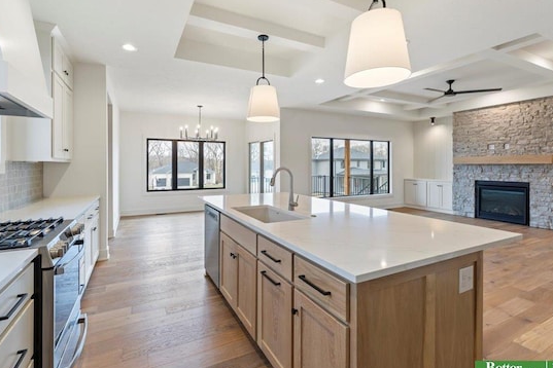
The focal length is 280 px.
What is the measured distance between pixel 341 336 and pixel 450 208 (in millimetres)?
7862

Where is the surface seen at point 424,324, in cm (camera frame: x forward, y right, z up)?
(136, 69, -65)

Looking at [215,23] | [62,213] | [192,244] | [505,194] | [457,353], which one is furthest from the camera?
[505,194]

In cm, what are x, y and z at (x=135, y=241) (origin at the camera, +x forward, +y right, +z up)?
(482, -241, -96)

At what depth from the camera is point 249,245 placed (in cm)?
203

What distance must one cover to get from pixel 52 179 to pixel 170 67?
6.79 ft

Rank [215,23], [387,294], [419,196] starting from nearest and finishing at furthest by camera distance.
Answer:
[387,294]
[215,23]
[419,196]

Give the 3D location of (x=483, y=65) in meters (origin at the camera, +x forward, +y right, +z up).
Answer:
(4.58, 3.35, 1.93)

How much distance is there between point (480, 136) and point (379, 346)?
7407mm

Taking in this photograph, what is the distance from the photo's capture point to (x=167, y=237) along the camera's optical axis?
5056 mm

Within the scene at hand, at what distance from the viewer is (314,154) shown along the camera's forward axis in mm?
7463

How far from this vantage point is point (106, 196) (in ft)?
12.4

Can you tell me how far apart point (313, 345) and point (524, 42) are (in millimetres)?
4103

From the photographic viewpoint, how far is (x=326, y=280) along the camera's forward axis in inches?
49.8

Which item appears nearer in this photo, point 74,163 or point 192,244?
point 74,163

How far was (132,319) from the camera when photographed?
2445mm

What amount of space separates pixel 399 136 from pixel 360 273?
8419mm

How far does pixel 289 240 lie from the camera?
1537 millimetres

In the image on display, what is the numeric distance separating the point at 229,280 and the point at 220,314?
0.32 meters

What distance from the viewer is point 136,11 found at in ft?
7.88

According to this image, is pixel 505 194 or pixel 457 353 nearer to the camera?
pixel 457 353

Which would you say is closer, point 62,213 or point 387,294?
point 387,294

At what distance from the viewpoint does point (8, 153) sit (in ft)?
8.44
